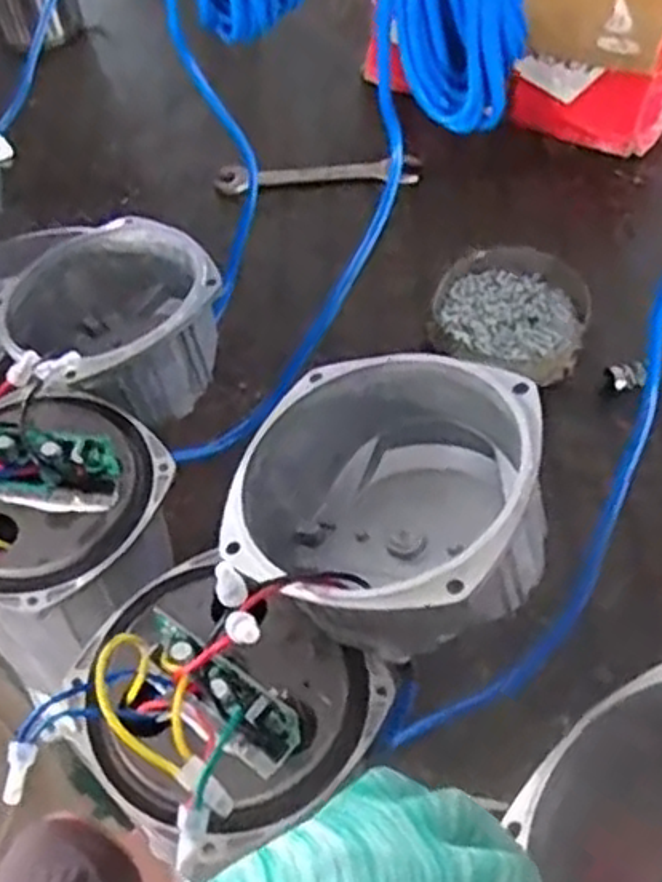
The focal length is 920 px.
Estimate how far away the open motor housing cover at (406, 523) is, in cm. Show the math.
Edges: (222, 510), (546, 513)
Actual span: about 15.0 cm
Span in the image = sqrt((546 - 222)^2 + (513 - 510)^2) = 324 px
Depth = focal length * actual span / span in the image = 920 * 15.0 / 324 = 42.6 cm
